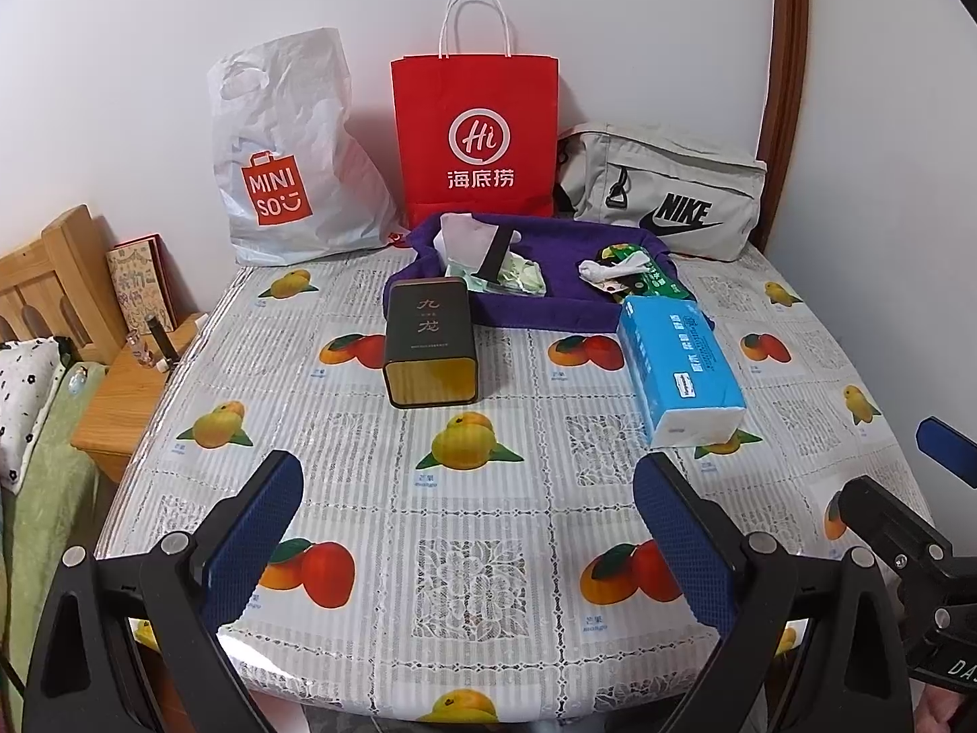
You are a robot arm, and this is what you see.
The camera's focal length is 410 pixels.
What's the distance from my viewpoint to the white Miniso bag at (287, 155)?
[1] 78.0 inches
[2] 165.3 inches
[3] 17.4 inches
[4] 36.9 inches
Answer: [3]
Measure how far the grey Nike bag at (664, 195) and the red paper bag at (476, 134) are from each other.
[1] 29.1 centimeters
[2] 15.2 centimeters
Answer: [1]
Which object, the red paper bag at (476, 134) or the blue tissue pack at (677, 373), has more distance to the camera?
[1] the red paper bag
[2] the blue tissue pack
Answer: [1]
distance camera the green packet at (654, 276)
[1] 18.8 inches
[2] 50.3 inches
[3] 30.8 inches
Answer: [1]
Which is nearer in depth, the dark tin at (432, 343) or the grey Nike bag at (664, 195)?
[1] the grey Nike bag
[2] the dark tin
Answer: [2]
